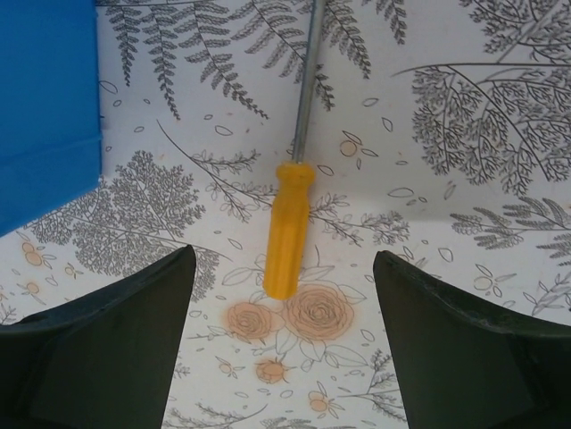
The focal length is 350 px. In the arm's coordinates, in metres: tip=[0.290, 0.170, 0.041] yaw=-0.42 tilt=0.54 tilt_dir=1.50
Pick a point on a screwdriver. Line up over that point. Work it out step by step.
Screwdriver: at (296, 174)
Where the gripper would land: (289, 243)
Offset right in the image ≈ 0.002 m
Offset up in the image ≈ 0.033 m
Image right, in the arm's axes = (cos(yaw), sin(yaw)) = (cos(-0.42), sin(-0.42)) = (0.913, -0.408)
Image up, in the arm's axes = (-sin(yaw), cos(yaw)) = (0.408, 0.913)
Move = offset right * image right + offset up * image up = 0.002 * (0.913, -0.408) + 0.033 * (0.408, 0.913) = (0.015, 0.029) m
Target = tip + move = (0.290, 0.170) + (0.015, 0.029) = (0.305, 0.199) m
Length of the move = sqrt(0.015^2 + 0.029^2) = 0.033 m
Lined up before the move (within 0.02 m)? 0.033 >= 0.02, so no
